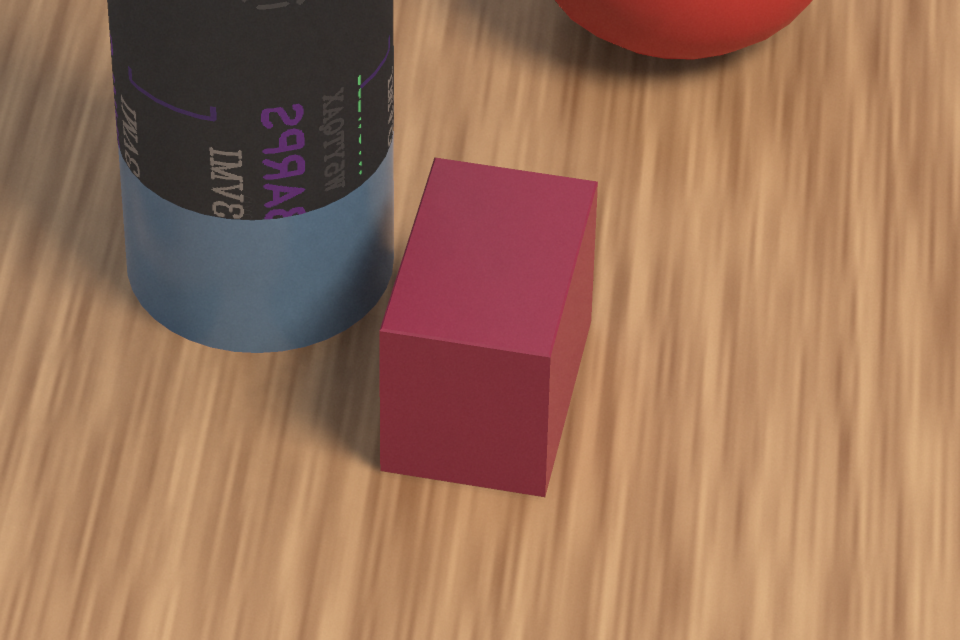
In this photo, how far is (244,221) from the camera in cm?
80.6

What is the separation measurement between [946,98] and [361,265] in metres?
0.156

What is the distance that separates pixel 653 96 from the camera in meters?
0.895

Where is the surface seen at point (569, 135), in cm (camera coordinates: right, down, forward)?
(2.1, -4.3, 88.5)

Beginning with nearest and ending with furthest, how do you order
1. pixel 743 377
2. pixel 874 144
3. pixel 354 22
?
1. pixel 354 22
2. pixel 743 377
3. pixel 874 144

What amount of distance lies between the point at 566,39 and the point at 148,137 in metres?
0.145

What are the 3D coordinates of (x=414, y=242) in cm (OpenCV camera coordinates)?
(-1.4, -1.6, 79.7)

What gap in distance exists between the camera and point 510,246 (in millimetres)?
796

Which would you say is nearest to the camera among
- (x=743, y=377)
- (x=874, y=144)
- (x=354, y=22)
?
(x=354, y=22)

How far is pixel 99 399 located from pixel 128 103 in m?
0.067

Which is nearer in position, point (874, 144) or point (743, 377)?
point (743, 377)

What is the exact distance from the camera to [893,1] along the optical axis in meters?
0.921

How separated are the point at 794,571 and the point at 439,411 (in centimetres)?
8.1

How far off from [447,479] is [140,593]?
0.231 feet

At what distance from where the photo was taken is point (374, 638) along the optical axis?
0.776 metres

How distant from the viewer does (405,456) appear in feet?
2.636

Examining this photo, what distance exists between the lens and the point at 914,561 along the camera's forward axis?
0.793 metres

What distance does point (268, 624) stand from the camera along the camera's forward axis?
0.778 m

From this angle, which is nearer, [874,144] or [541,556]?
[541,556]

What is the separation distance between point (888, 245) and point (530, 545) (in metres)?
0.123

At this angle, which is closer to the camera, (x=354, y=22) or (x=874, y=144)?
(x=354, y=22)

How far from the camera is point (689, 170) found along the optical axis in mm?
877

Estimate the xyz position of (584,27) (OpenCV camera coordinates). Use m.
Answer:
(0.024, -0.068, 0.891)
